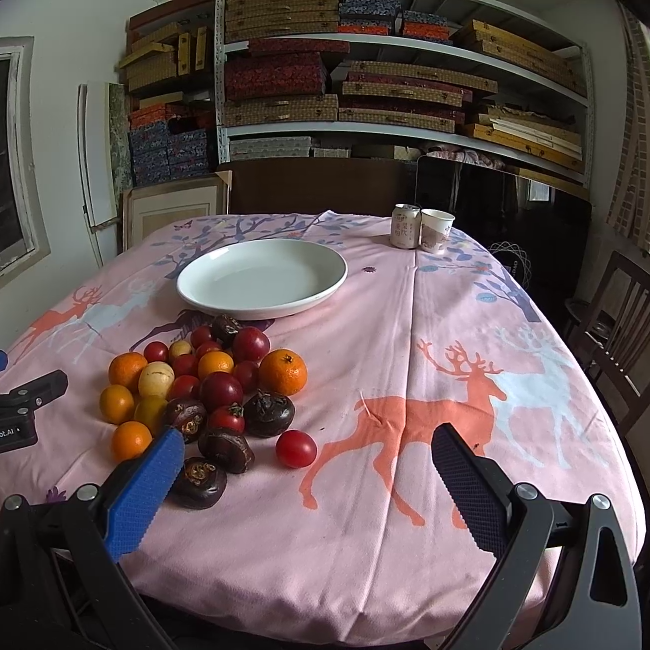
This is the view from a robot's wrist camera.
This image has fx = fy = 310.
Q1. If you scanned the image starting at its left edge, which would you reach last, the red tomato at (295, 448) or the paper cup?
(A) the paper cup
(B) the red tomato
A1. (A)

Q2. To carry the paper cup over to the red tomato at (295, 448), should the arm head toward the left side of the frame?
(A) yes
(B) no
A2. (A)

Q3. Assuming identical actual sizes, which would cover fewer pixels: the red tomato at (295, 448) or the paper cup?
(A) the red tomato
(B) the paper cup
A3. (B)

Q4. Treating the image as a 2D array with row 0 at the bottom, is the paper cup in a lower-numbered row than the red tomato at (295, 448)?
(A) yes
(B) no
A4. (B)

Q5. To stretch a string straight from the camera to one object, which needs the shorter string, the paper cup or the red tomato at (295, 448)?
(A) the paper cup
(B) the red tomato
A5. (B)

